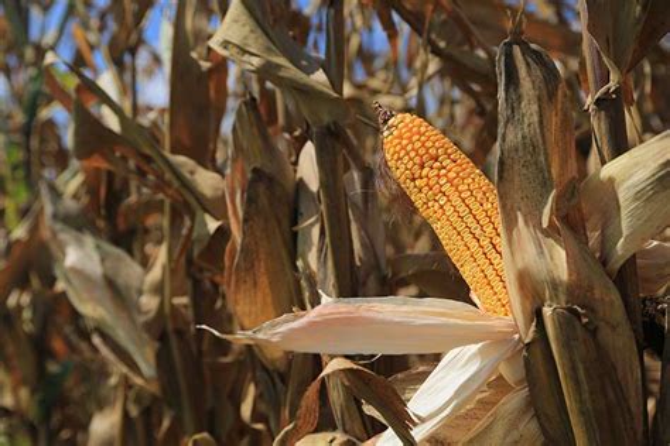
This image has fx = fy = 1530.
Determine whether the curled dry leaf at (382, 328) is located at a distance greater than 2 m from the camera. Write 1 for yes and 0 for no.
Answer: 0
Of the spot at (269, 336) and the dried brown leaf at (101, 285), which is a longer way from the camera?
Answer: dried brown leaf at (101, 285)
